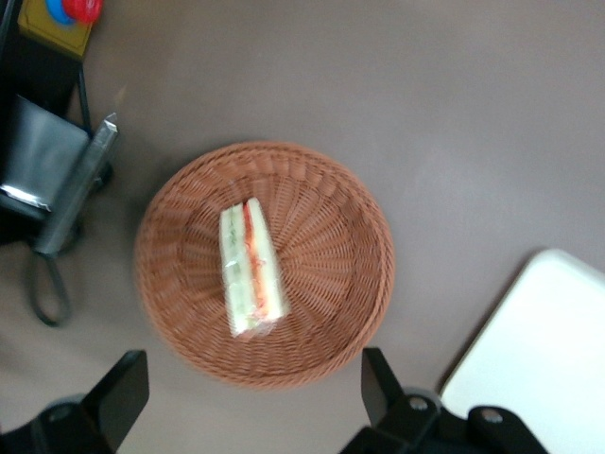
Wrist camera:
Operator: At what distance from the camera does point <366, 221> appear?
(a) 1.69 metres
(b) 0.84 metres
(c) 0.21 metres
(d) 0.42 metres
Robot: d
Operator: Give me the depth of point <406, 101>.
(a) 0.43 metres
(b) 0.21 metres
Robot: a
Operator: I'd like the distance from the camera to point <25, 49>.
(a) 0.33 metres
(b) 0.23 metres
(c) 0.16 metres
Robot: a
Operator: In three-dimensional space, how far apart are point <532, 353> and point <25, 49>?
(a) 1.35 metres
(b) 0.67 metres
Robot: b
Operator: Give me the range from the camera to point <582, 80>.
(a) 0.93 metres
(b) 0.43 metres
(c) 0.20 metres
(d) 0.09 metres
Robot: b
